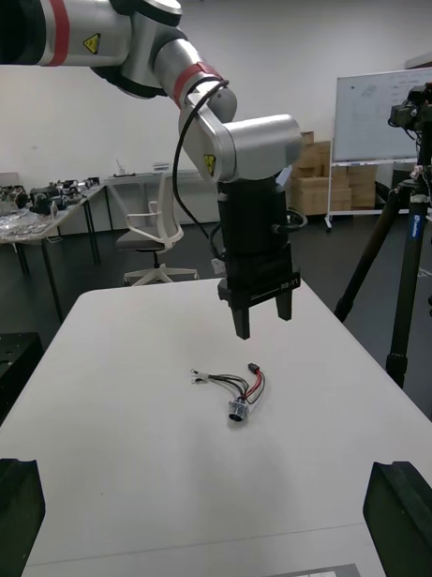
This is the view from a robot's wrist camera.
estimated 3D distance, pixel [415, 462] to pixel [262, 95] = 178.4 in.
depth of pixel [74, 418] = 25.2 in.
farther from lens, pixel [421, 209] or pixel [415, 462] = Pixel [421, 209].
